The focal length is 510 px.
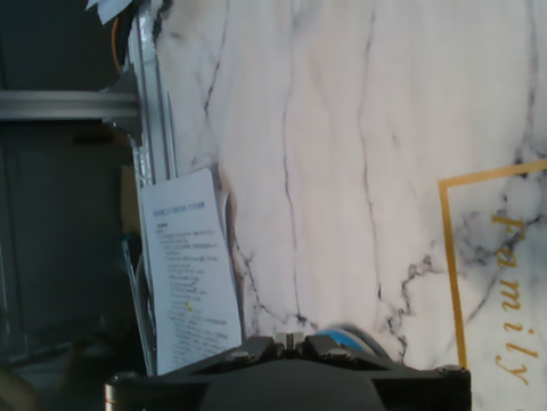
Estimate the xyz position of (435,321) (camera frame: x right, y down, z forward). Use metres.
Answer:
(0.100, 0.072, 0.316)

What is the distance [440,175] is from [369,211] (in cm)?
6.3

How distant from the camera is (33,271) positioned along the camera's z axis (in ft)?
6.042

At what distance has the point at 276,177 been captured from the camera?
430 mm

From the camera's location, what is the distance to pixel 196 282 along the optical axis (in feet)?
1.848

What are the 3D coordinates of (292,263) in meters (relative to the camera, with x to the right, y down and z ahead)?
(0.016, 0.048, 0.426)

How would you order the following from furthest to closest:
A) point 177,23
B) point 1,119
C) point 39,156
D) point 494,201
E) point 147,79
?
point 39,156 > point 147,79 > point 1,119 > point 177,23 > point 494,201

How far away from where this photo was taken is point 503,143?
26.7cm

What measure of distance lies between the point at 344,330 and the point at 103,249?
5.733 ft

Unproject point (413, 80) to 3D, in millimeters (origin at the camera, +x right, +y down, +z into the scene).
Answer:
(84, -75, 307)

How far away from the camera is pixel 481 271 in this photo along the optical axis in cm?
28.7

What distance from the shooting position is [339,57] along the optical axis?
355 mm

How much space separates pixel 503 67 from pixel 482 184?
0.204 feet

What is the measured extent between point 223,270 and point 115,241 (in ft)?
5.210

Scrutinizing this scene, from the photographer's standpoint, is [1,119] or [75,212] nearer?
[1,119]

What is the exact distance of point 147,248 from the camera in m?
0.668

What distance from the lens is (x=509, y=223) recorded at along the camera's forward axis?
269mm

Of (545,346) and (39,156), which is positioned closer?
(545,346)

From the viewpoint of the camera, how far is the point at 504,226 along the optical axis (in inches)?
10.70

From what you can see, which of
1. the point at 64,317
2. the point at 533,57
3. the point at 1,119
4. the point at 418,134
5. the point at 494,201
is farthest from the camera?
the point at 64,317

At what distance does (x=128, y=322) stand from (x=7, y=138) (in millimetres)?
826

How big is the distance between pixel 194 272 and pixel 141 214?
14.9 cm

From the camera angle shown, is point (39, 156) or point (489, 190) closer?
point (489, 190)
